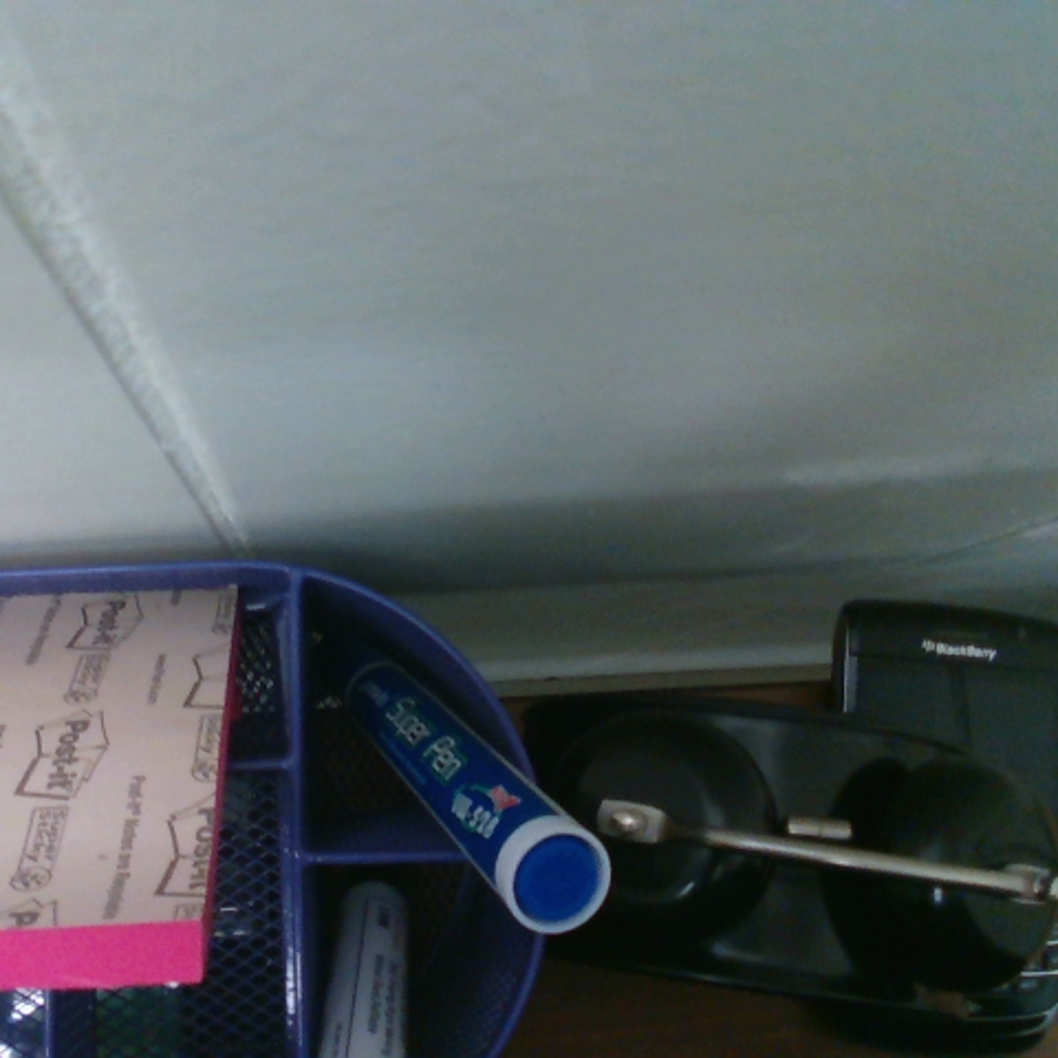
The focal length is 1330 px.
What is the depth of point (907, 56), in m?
0.088
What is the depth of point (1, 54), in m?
0.081
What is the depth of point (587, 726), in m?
0.256
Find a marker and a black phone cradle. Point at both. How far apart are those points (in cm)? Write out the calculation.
Marker: pixel (477, 794), depth ≈ 22.7 cm
Black phone cradle: pixel (794, 860), depth ≈ 21.8 cm
Gap in the image plane ≈ 5.1 cm
Depth gap = 22.7 - 21.8 = 0.9 cm
Straight-line distance = sqrt(gap in the image plane^2 + depth gap^2) = sqrt(5.1^2 + 0.9^2) = 5.2 cm
